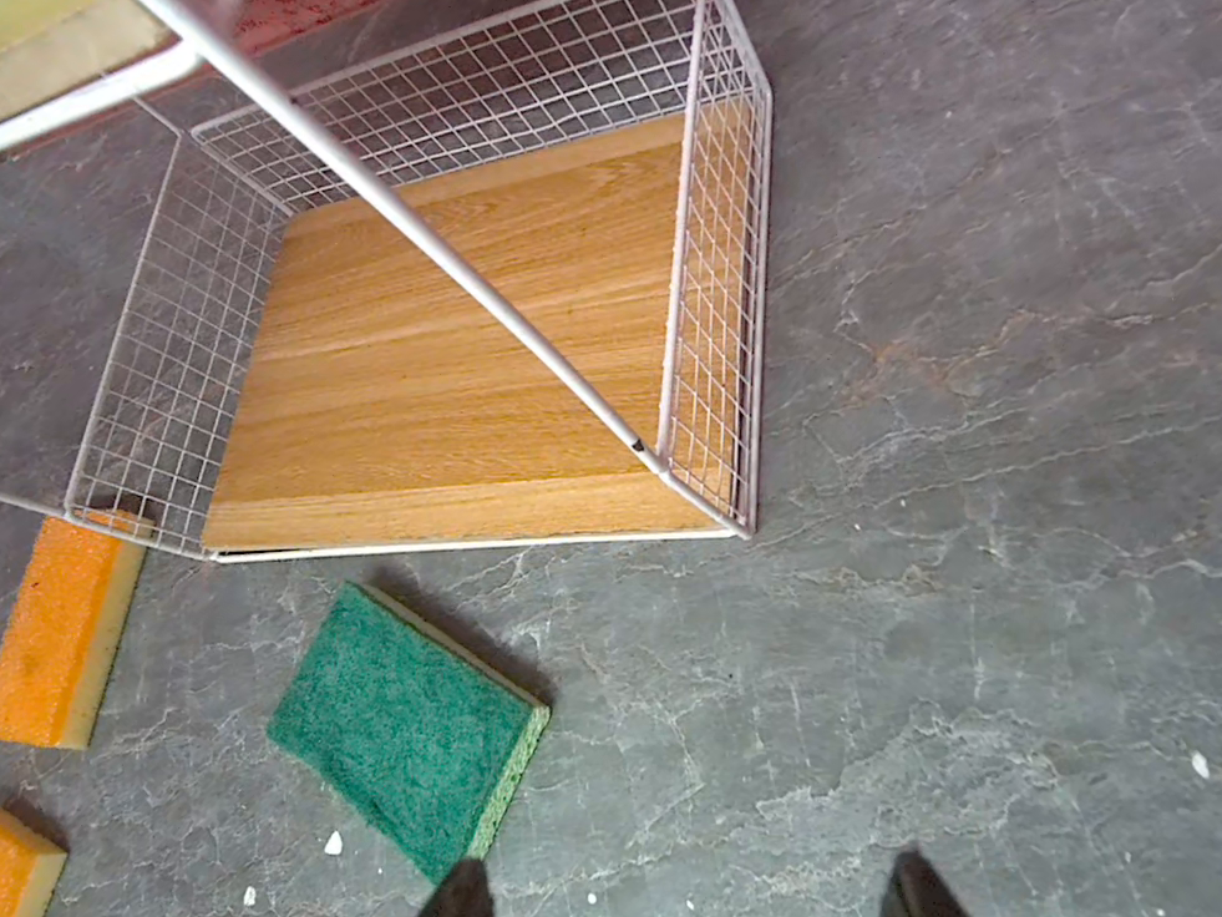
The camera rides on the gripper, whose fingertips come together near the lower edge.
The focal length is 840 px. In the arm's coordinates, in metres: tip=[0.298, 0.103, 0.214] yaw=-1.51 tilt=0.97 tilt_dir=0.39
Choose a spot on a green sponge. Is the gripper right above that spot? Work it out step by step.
Green sponge: pixel (417, 730)
Going straight down, the gripper lands at: (946, 869)
Offset right in the image ≈ -0.193 m
Offset up in the image ≈ 0.047 m
Image right, in the arm's axes = (cos(yaw), sin(yaw)) = (cos(-1.51), sin(-1.51)) = (0.061, -0.998)
Image up, in the arm's axes = (-sin(yaw), cos(yaw)) = (0.998, 0.061)
Move = offset right * image right + offset up * image up = -0.193 * (0.061, -0.998) + 0.047 * (0.998, 0.061) = (0.035, 0.195) m
Goal = tip + move = (0.298, 0.103) + (0.035, 0.195) = (0.333, 0.298) m
Length of the move = sqrt(0.035^2 + 0.195^2) = 0.198 m
Lined up (within 0.02 m)? 0.198 >= 0.02, so no
